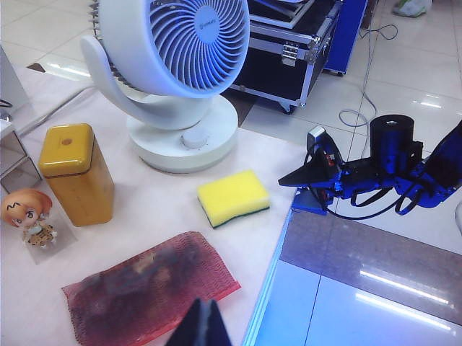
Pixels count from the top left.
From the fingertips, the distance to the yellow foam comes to 42.6 cm.
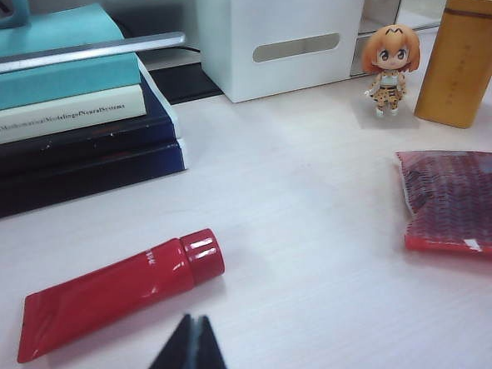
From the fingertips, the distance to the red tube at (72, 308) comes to 15.3 cm.
